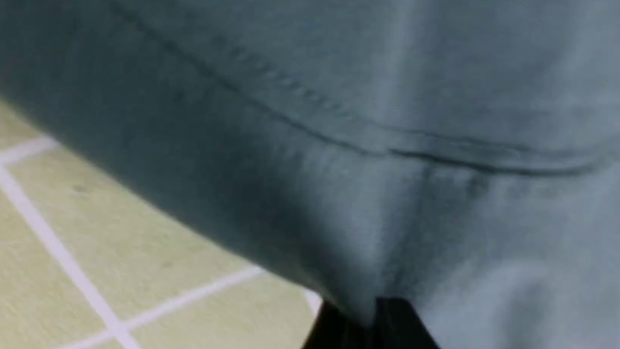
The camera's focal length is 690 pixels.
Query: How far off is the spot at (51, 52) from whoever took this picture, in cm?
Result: Estimated at 11cm.
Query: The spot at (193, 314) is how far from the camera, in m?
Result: It's about 0.15m away.
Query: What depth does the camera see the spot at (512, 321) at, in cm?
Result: Close to 17cm.
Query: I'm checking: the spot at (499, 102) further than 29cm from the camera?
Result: no
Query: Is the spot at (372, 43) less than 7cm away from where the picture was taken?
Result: no
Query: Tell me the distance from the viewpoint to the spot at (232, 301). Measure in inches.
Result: Around 6in.
